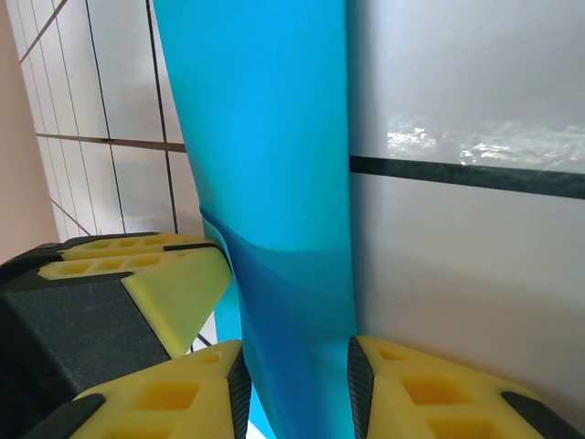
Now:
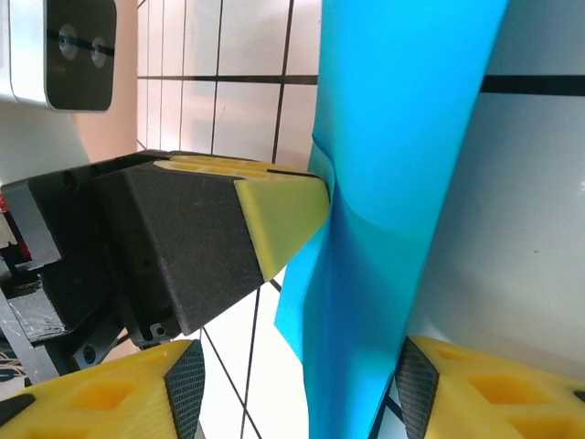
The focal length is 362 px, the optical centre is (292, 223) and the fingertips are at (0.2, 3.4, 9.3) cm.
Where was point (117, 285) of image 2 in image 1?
[24, 404]
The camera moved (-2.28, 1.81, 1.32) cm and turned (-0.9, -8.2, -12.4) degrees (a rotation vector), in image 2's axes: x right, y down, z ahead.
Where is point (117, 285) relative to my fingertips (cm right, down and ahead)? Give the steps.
In image 1: (24, 404)
Lens distortion: small
Without the rotation = (24, 404) rotated by (0.9, 8.2, 12.4) degrees = (70, 330)
Disparity in x = 70 − 117 = -47 px
Pixels from centre = 70 − 292 = -222 px
Depth = (focal length × move right − pixels from centre × move ahead) / disparity = (362 × (-2.28) − (-222) × 1.32) / (-47) = (-825.36 − (-293.04)) / (-47) = -532.32 / (-47) = 11.3 cm
Right of the camera = (x − centre x) × depth / focal length = (117 − 292) × 11.3 / 362 = -5.5 cm
Down from the camera = (y − centre y) × depth / focal length = (285 − 223) × 11.3 / 362 = 1.9 cm
Offset = (right, down, depth) − fingertips = (-5.5, 1.9, 11.3) − (0.2, 3.4, 9.3) = (-5.7, -1.5, 2.0) cm
Is that point where the fingertips would close? no
